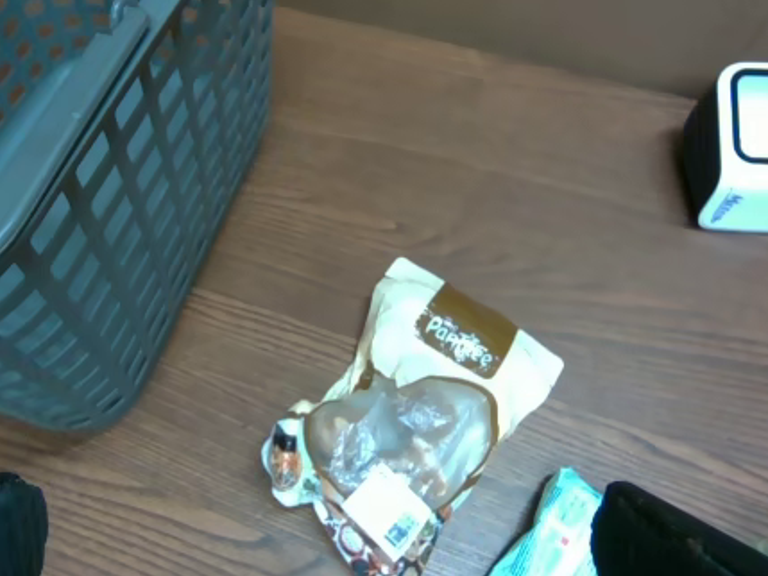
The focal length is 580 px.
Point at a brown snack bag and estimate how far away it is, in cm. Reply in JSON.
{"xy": [376, 453], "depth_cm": 38.8}
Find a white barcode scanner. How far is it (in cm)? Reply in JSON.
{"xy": [759, 124], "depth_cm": 47.4}
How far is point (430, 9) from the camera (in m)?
0.620
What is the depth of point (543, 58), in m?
0.619
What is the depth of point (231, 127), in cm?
42.6
